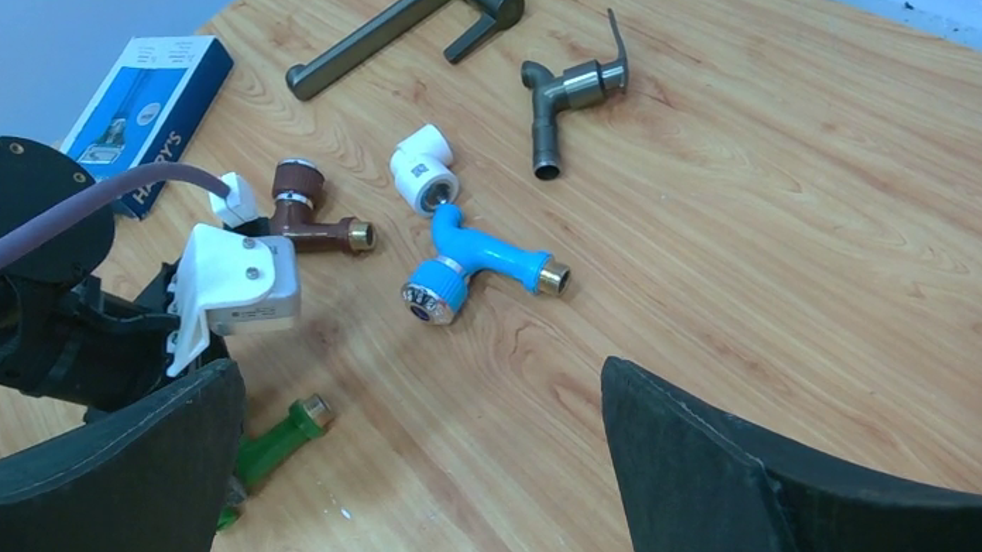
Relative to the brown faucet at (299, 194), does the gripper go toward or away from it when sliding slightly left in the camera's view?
Toward.

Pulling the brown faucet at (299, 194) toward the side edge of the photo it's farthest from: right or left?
Right.

